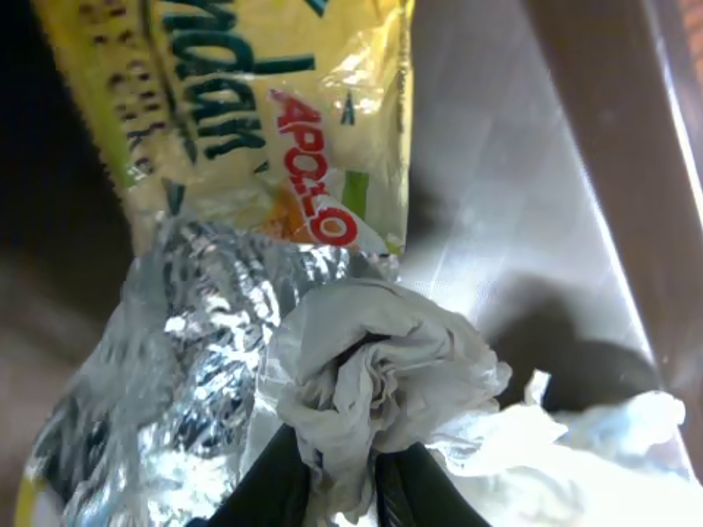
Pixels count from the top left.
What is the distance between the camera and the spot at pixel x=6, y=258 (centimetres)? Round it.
Depth: 10 centimetres.
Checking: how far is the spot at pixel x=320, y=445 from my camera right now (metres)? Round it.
It's 0.07 metres away.
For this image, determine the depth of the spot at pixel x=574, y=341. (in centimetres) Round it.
Around 11 centimetres.
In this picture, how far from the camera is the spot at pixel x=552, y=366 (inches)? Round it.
Depth: 5 inches.
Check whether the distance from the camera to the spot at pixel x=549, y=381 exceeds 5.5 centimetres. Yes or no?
yes
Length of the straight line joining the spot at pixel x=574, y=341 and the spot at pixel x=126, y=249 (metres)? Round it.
Approximately 0.10 metres.
